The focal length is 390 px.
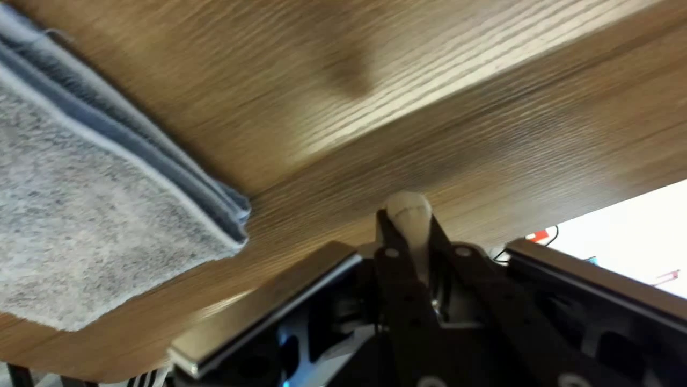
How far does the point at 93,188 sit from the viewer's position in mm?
183

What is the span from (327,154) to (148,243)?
10.9 centimetres

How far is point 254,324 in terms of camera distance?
0.304 feet

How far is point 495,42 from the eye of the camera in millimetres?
170

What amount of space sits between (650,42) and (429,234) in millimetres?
141

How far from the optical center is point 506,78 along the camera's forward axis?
185mm

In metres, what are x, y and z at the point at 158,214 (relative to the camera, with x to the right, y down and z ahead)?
(-0.091, 0.010, 0.195)

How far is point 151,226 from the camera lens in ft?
0.665

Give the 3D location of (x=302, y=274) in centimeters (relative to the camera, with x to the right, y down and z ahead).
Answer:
(-1.2, 2.4, 11.5)

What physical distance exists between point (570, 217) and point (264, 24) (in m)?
0.245

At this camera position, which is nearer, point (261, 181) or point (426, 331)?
point (426, 331)

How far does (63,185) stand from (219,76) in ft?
0.296

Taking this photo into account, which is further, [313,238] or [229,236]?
[313,238]

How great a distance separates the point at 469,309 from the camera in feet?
0.346

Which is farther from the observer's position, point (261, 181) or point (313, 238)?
point (313, 238)

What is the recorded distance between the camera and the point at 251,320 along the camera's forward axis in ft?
0.309

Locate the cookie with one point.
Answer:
(409, 206)

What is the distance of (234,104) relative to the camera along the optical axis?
7.01 inches
